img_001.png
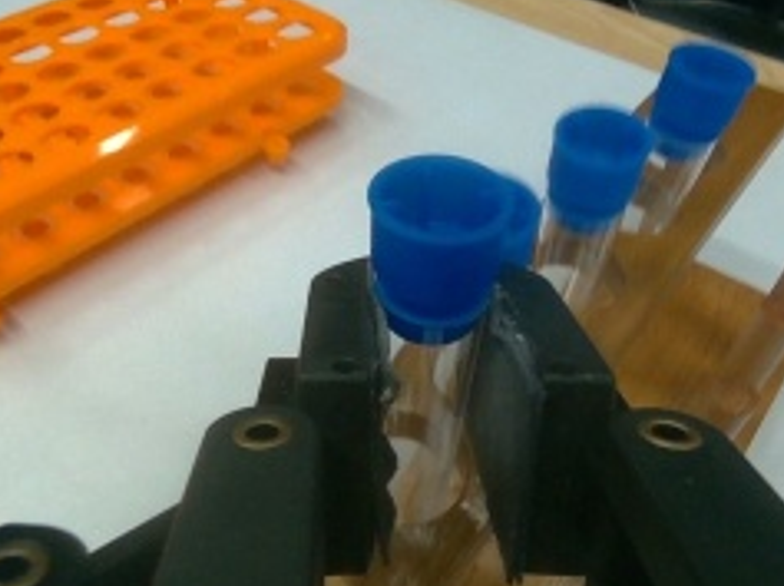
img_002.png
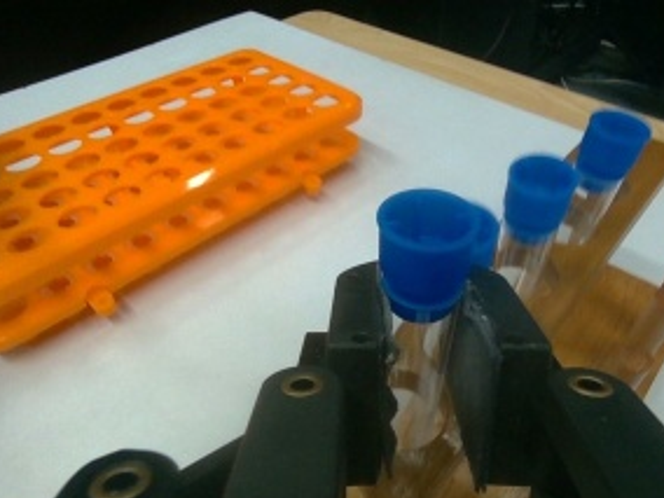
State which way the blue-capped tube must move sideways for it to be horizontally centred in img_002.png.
Left

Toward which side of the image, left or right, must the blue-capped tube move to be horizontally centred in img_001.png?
Left

